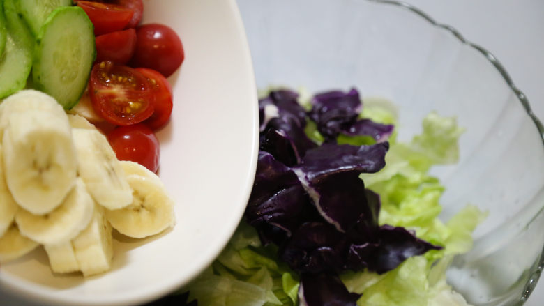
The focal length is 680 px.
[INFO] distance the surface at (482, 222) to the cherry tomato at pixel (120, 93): 21.3 cm
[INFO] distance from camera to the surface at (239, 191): 28.8 cm
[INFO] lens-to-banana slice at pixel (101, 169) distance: 25.5 cm
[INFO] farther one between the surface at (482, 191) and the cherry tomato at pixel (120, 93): The surface at (482, 191)
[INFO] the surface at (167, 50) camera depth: 32.4 cm
